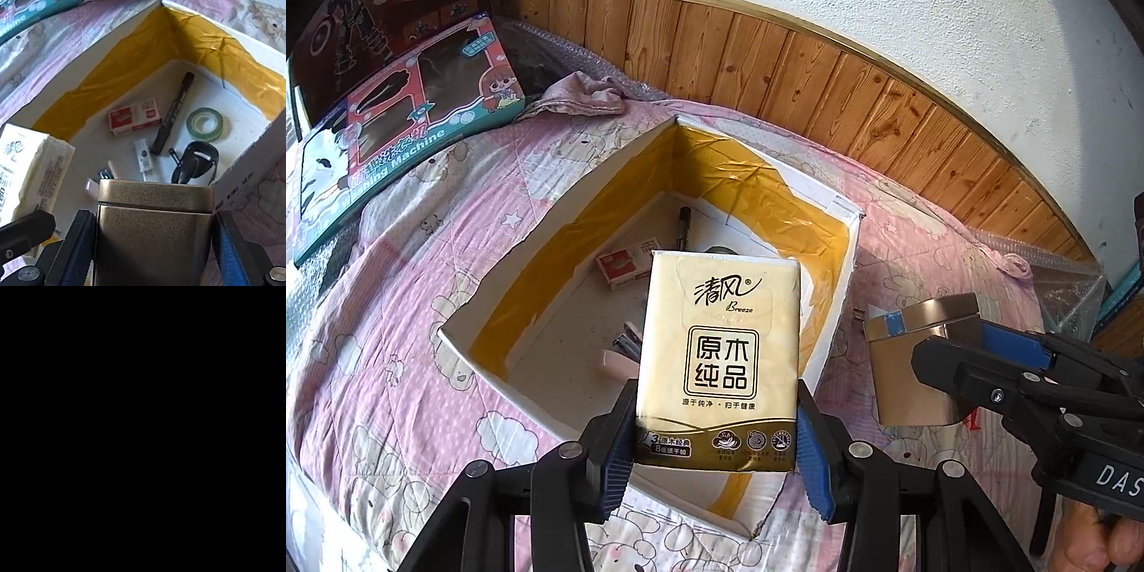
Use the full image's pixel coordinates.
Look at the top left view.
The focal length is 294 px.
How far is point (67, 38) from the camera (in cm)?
56.0
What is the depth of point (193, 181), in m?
0.33
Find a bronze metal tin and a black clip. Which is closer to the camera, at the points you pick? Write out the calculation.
Bronze metal tin: pixel (153, 245), depth ≈ 10.7 cm
Black clip: pixel (196, 162), depth ≈ 32.4 cm
Depths: 10.7 < 32.4
Answer: bronze metal tin
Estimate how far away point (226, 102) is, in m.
0.39
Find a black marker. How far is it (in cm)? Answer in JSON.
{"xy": [173, 112], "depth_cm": 38.6}
